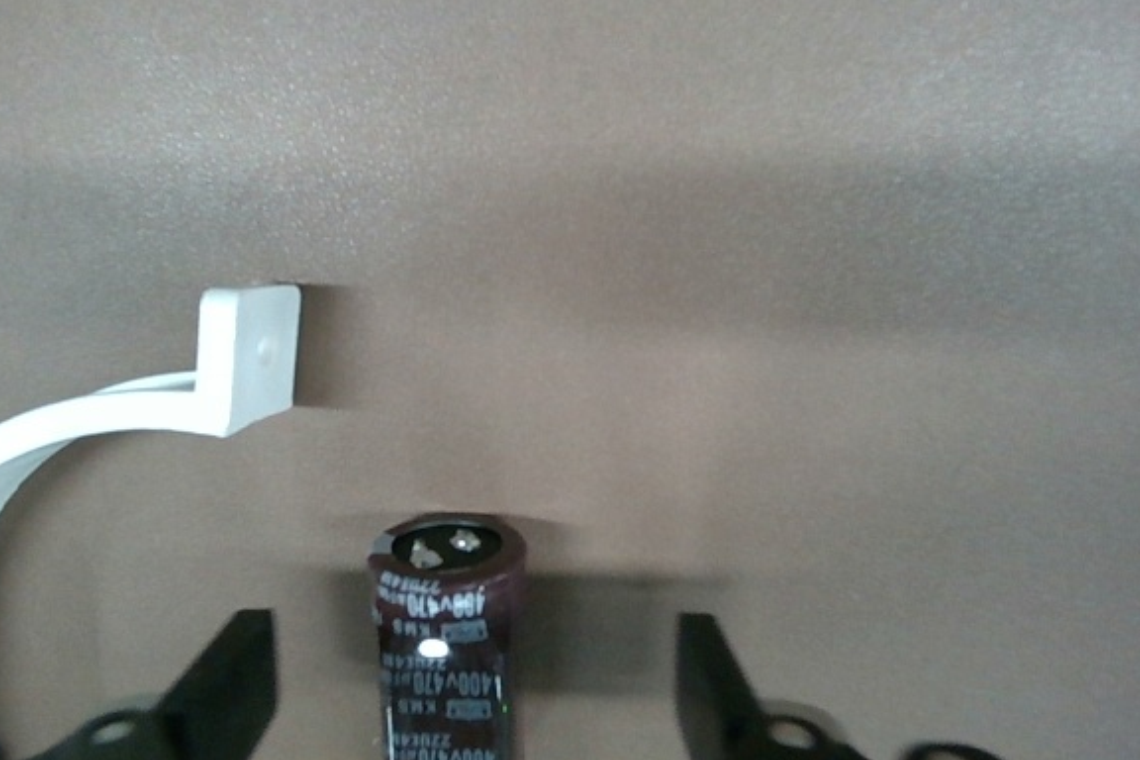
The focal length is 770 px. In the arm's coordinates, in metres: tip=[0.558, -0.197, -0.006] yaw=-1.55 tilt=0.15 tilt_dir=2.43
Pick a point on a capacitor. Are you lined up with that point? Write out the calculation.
Capacitor: at (452, 664)
Spot straight below the gripper: (474, 662)
Error right in the picture ~ 0.001 m
Error up in the picture ~ 0.017 m
Picture right, in the arm's axes = (cos(yaw), sin(yaw)) = (cos(-1.55), sin(-1.55)) = (0.021, -1.000)
Picture up, in the arm's axes = (-sin(yaw), cos(yaw)) = (1.000, 0.021)
Move = error right * picture right + error up * picture up = 0.001 * (0.021, -1.000) + 0.017 * (1.000, 0.021) = (0.017, -0.001) m
Target = tip + move = (0.558, -0.197) + (0.017, -0.001) = (0.575, -0.198) m
Length of the move = sqrt(0.017**2 + (-0.001)**2) = 0.017 m
Lined up (within 0.02 m)? 0.017 < 0.02, so yes
